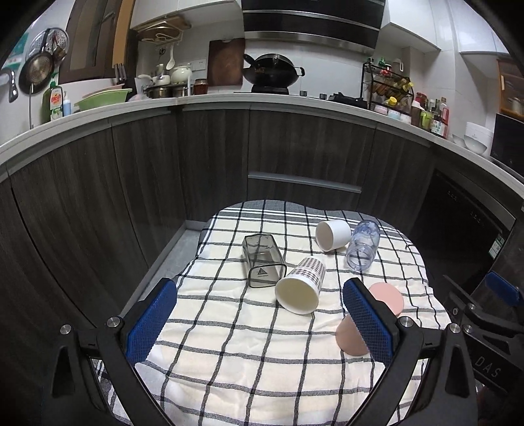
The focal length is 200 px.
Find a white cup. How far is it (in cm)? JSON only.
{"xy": [297, 292], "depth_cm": 29.2}
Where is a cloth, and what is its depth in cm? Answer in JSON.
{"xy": [230, 357], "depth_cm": 23.5}
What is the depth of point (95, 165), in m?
0.448
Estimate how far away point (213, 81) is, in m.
1.171
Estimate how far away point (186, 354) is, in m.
0.230
